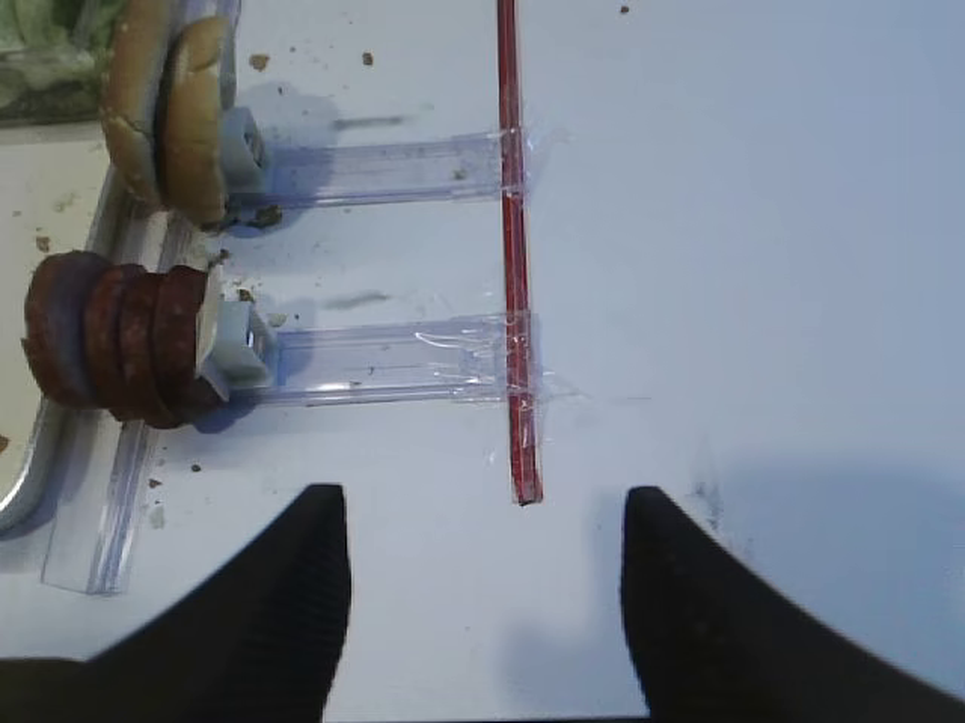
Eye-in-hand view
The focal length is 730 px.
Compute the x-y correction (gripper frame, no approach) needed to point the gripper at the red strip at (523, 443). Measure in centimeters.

1.7 centimeters to the right and 7.9 centimeters down

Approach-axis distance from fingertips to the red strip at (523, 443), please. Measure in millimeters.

about 169 millimeters

